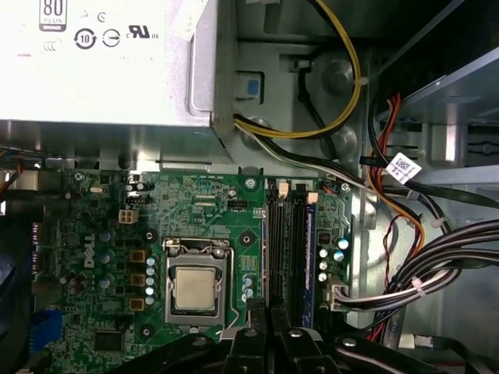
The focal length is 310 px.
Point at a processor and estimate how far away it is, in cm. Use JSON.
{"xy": [196, 286], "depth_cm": 23.1}
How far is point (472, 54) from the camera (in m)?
0.141
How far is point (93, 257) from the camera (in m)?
0.237
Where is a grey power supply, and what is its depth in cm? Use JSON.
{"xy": [100, 71], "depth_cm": 9.6}
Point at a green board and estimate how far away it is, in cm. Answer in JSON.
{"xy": [196, 204], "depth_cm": 23.8}
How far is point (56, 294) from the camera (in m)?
0.235
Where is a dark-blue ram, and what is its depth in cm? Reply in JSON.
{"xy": [309, 261], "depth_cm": 22.4}
